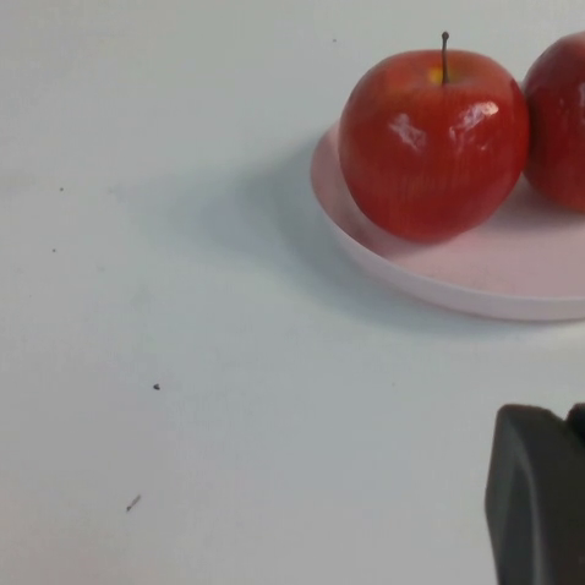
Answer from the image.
Q: If one arm comes in from the left edge of the photo and another from the right, which arm is nearer to the apple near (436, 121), left or right?
A: Right
Q: Is the strip of image to the left of the apple narrower than the strip to its right?
A: No
